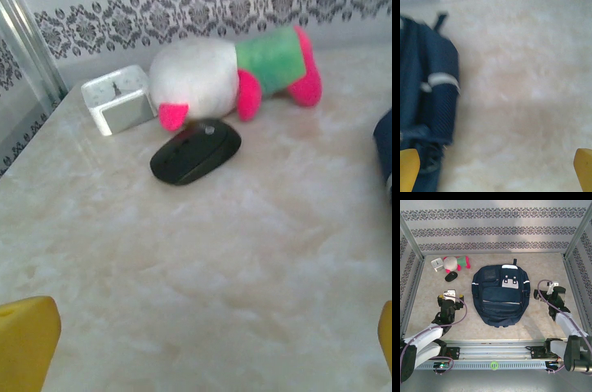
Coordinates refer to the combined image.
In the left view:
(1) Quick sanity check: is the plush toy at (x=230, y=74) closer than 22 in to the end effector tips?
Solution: Yes.
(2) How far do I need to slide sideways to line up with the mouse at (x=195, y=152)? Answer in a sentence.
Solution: The left-right offset of the mouse at (x=195, y=152) with respect to the end effector is 0.9 in left.
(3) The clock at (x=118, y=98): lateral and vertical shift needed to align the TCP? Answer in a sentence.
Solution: The alignment correction needed for the clock at (x=118, y=98) in the gripper's frame is 4.6 in left and 0.5 in up.
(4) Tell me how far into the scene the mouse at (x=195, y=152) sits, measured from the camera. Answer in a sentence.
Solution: Seen from the camera, the mouse at (x=195, y=152) lies at a depth of 12.1 in.
